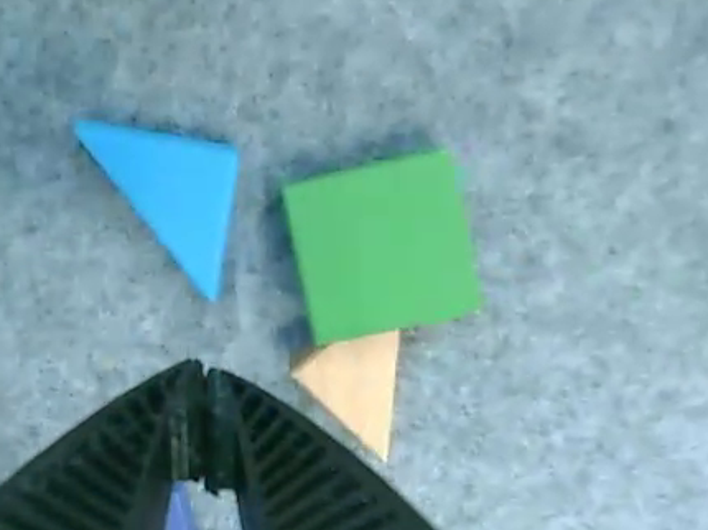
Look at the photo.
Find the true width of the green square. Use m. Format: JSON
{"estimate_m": 0.04}
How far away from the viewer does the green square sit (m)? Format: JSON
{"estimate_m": 0.15}
